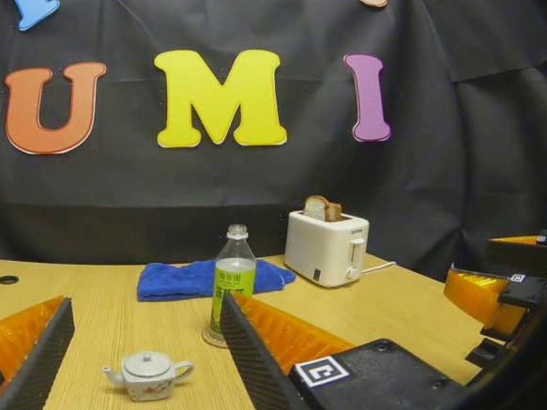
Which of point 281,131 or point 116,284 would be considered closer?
point 116,284

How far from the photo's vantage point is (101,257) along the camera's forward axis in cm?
66.8

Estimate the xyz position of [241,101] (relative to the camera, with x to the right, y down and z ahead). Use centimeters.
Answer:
(-6.8, -29.8, 73.4)

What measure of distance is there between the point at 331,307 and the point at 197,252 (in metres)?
0.384

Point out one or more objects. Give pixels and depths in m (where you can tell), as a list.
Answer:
- small white teapot (149, 376): 0.240 m
- round coaster (211, 341): 0.416 m
- white toaster (326, 246): 0.610 m
- clear water bottle (232, 284)
- folded blue cloth (191, 280): 0.595 m

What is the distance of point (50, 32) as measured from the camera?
551 millimetres

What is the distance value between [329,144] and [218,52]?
0.408m

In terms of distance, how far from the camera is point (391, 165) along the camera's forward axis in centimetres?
88.4

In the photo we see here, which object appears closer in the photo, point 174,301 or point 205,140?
point 174,301

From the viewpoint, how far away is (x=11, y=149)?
0.540 m

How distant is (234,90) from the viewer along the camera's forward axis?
72.5 centimetres

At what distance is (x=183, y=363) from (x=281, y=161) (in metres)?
0.605

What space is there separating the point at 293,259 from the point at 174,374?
49.4cm

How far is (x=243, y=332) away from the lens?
0.123 m

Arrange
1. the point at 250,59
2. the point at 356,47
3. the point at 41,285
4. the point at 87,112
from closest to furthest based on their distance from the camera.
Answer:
the point at 41,285 → the point at 87,112 → the point at 250,59 → the point at 356,47

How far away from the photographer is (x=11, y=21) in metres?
0.486

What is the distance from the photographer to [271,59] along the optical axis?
2.457 feet

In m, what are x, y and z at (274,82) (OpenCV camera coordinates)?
(0.026, -0.365, 0.756)
